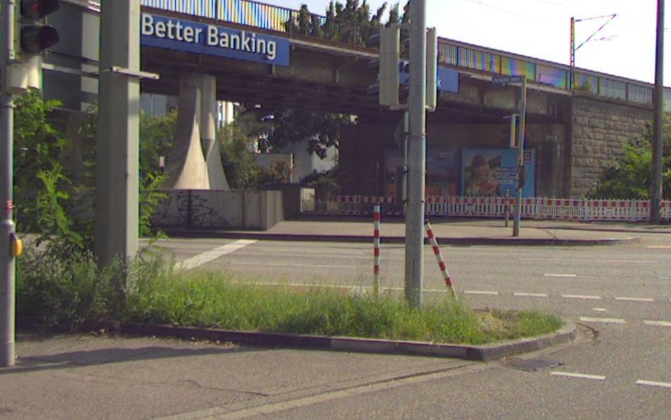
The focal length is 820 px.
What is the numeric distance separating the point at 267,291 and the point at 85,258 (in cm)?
213

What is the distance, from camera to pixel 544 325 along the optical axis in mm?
8541

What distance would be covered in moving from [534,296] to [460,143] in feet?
102

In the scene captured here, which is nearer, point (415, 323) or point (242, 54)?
point (415, 323)

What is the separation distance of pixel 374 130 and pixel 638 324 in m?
34.0

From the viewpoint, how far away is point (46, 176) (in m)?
7.89

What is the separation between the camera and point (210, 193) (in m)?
22.5

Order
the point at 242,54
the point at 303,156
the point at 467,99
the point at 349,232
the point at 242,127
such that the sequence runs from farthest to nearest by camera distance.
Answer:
the point at 303,156 > the point at 242,127 > the point at 467,99 > the point at 242,54 > the point at 349,232

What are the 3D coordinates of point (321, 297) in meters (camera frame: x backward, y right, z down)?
(-8.63, -0.16, 0.89)

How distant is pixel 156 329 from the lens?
8263 mm

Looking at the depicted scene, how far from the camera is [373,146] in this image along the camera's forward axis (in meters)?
42.8

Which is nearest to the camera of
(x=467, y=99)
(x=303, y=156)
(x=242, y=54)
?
(x=242, y=54)

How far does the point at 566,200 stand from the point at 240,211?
72.9 ft

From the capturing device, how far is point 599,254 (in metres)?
17.8

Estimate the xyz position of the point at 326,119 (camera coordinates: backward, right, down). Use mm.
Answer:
(-55512, -708, -5986)

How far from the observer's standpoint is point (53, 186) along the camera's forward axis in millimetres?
7779

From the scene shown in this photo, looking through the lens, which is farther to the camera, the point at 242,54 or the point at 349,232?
the point at 242,54

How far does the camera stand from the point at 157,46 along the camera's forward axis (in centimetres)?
2568

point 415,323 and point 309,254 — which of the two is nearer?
point 415,323

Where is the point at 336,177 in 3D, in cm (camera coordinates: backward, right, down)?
(-4971, 1, -191)

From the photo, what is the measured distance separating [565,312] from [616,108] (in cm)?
3794

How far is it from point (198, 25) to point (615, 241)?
13584mm

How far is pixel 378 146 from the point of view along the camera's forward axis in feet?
140
